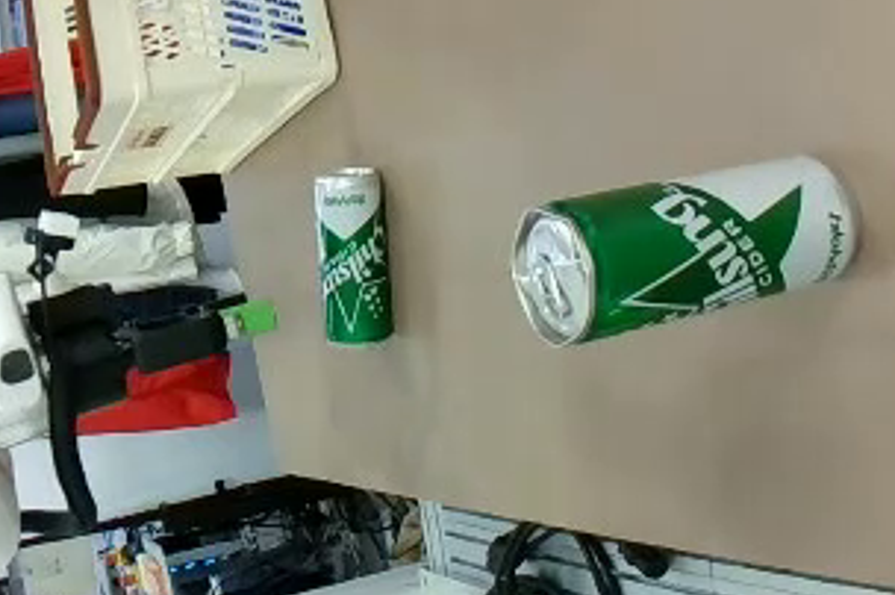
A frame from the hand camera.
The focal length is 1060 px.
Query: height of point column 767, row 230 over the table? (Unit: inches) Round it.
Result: 2 inches
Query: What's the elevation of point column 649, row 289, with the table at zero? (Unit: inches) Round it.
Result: 4 inches
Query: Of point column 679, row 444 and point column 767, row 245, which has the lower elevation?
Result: point column 679, row 444
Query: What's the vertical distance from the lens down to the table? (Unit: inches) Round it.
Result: 13 inches
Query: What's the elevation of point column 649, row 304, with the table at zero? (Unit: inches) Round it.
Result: 4 inches
